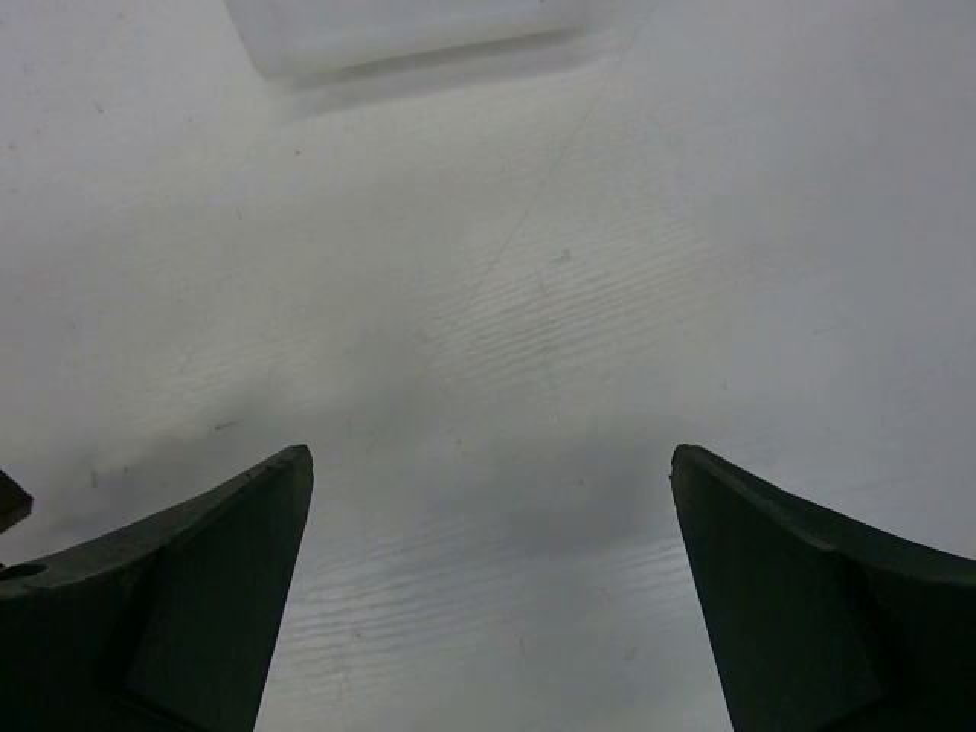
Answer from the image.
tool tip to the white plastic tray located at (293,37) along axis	0.139 m
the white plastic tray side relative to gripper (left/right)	left
